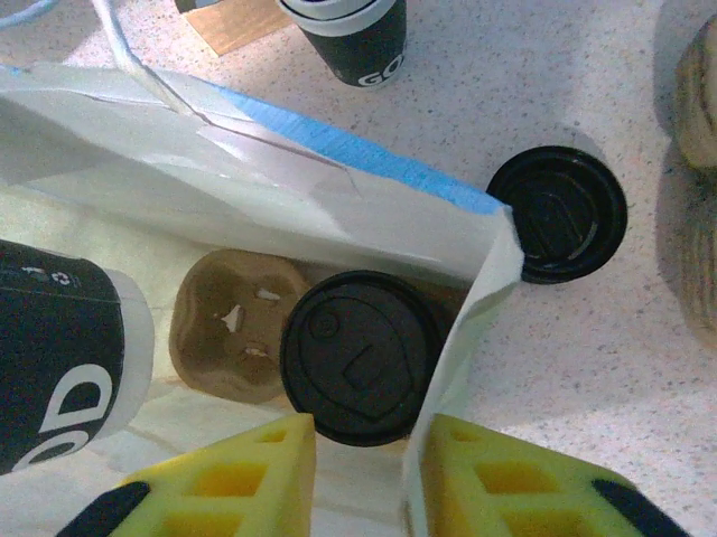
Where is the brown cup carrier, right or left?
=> left
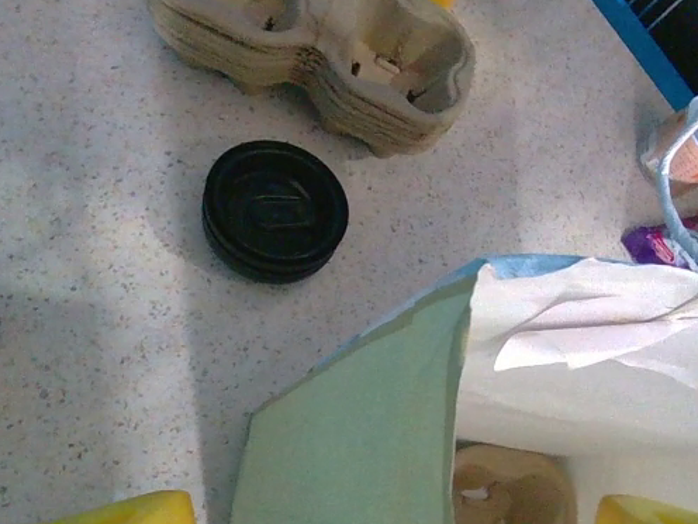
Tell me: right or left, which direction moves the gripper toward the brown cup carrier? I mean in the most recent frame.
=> right
